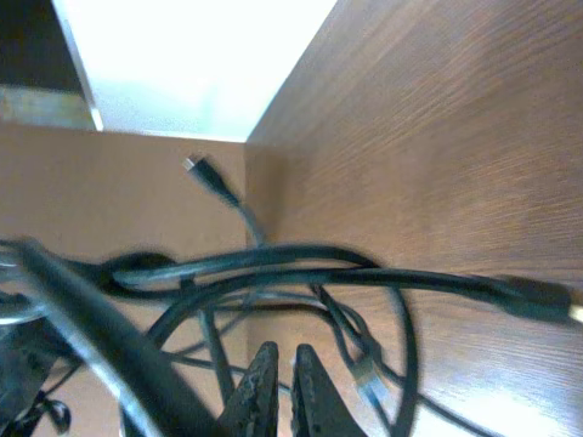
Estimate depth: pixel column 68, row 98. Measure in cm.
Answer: Looks like 96.7 centimetres.
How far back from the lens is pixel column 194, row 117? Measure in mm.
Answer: Somewhere near 907 millimetres.
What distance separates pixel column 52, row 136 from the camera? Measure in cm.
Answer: Close to 91.5 centimetres.
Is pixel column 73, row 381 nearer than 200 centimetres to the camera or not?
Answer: Yes
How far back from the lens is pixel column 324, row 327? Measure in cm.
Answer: Estimated at 55.7 centimetres.
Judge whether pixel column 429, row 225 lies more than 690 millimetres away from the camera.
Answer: No
